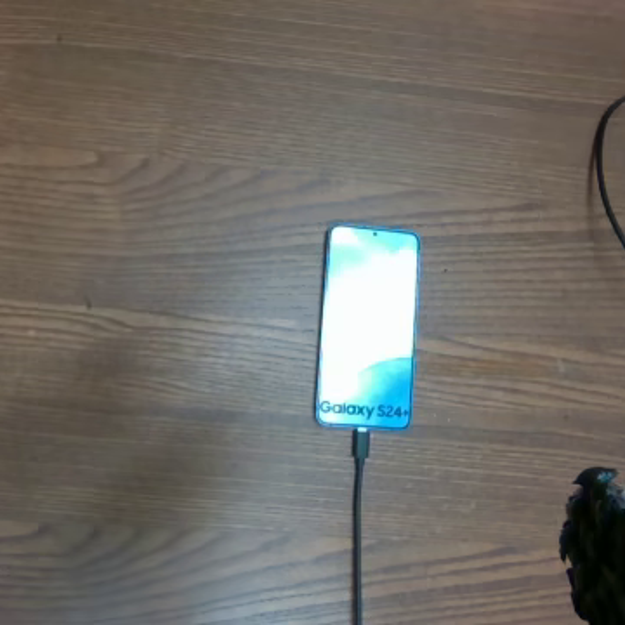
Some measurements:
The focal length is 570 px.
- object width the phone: 0.075 m
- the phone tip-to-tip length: 0.157 m
